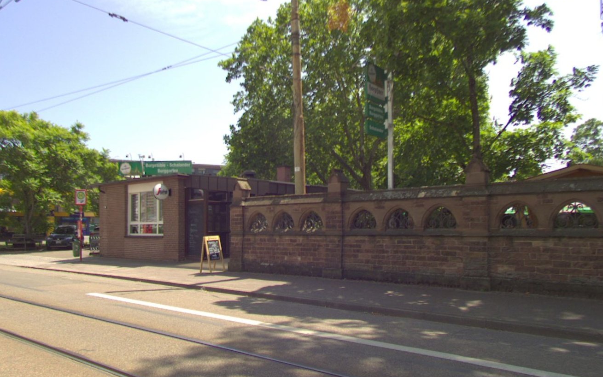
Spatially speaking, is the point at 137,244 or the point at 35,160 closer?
the point at 137,244

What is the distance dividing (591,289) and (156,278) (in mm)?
11609

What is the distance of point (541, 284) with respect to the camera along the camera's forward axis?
31.6ft

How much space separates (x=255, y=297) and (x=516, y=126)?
8361mm

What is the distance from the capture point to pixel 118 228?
19.9 meters

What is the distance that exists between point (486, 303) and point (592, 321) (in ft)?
5.90

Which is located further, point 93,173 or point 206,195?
point 93,173

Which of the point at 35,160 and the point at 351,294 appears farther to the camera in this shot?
the point at 35,160

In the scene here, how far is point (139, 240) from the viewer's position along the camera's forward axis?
1939 centimetres

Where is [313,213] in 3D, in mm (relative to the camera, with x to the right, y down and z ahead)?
(320, 670, 12781)

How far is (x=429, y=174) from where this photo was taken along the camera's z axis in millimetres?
13764

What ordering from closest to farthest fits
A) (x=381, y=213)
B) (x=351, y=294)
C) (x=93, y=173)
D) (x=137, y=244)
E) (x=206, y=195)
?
(x=351, y=294), (x=381, y=213), (x=206, y=195), (x=137, y=244), (x=93, y=173)

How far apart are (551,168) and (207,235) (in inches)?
442

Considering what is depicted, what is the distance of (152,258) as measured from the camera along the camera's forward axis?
18385mm

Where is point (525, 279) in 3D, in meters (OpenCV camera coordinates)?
(4.49, 1.81, 9.78)

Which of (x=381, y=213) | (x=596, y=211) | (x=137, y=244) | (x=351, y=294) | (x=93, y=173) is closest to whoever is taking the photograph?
(x=596, y=211)

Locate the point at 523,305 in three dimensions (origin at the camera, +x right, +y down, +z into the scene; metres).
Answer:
(4.21, 2.19, 9.18)

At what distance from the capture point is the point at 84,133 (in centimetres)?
3104

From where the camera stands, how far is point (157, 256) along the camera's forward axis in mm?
18197

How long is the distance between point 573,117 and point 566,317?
21.1 feet

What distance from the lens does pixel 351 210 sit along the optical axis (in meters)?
12.1

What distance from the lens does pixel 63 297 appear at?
34.2 feet

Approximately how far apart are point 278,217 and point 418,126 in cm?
505
